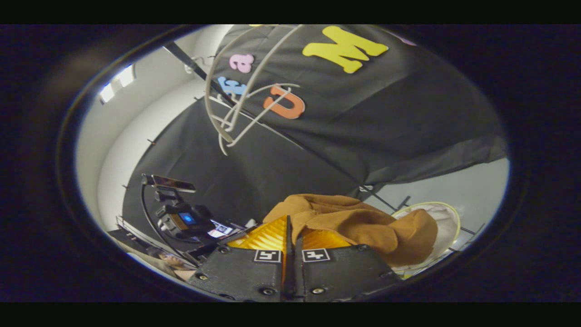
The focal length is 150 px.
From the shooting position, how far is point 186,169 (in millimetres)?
1209

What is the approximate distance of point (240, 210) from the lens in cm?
126.3

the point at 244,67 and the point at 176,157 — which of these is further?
the point at 176,157

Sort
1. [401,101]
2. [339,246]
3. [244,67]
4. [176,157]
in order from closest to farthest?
1. [339,246]
2. [401,101]
3. [244,67]
4. [176,157]

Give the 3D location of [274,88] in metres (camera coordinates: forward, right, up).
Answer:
(0.856, -0.115, 0.612)

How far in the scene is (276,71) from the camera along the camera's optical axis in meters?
0.69

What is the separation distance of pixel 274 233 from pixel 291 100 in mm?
997

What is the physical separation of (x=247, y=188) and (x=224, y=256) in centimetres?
139.2

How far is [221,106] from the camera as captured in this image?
1.14 m

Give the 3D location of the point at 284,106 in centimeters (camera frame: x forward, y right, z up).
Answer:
(100.5, -5.0, 51.6)

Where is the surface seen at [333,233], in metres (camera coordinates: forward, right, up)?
(0.100, 0.034, -0.060)

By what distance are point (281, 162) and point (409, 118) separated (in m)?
1.02

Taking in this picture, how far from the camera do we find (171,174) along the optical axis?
1136 mm

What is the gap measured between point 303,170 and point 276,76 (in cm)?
88.1

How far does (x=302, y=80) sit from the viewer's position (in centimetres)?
69.0

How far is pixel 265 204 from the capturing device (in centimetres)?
135.6

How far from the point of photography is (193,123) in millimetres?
1070

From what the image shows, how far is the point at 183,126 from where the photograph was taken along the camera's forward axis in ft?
3.54

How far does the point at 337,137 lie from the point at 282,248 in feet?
3.49

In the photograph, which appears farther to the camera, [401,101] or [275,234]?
[401,101]

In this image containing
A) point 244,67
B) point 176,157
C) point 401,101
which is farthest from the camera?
point 176,157

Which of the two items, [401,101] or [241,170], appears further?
[241,170]

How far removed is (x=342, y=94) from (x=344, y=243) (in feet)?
2.65
